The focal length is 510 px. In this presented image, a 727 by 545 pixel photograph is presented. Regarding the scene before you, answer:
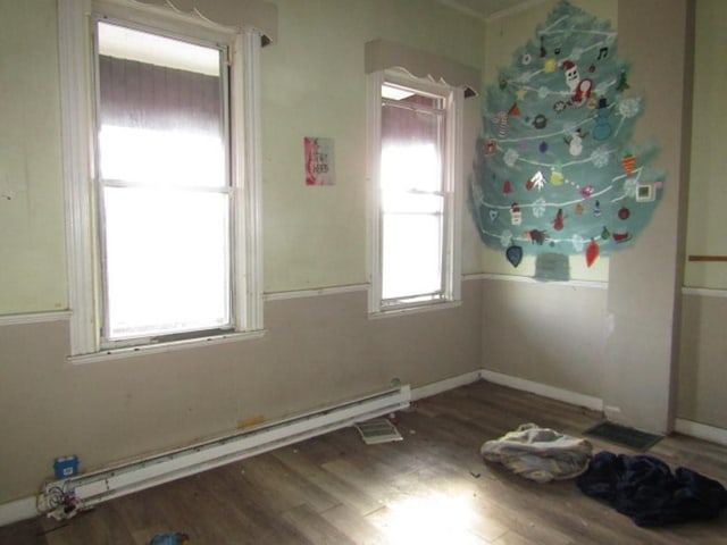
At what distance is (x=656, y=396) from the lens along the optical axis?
3209 mm

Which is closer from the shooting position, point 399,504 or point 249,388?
point 399,504

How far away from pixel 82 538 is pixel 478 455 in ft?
6.61

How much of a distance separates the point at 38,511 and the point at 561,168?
3724 mm

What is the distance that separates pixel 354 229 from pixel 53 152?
175cm

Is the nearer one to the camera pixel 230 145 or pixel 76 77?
pixel 76 77

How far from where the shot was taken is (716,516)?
7.61 ft

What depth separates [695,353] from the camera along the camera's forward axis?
3170 mm

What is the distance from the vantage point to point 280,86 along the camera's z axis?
295 centimetres

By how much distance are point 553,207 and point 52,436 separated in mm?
3419

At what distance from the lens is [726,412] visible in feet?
10.0

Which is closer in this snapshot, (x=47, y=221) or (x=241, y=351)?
(x=47, y=221)

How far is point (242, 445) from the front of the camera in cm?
281

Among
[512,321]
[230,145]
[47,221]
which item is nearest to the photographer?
[47,221]

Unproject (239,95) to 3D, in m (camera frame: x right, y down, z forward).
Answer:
(-0.69, -0.99, 2.82)

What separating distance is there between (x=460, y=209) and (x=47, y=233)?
2846 mm

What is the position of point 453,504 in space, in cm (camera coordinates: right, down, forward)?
(43, 111, 242)

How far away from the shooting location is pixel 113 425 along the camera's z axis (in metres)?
2.47

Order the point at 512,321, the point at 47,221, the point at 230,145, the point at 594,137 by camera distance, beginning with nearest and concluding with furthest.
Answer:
the point at 47,221 < the point at 230,145 < the point at 594,137 < the point at 512,321

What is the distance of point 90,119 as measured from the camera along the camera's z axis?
93.2 inches

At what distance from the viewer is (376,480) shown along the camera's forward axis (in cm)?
263

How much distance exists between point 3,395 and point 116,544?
81cm

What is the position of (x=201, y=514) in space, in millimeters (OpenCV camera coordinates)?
(-738, 1106, 2305)
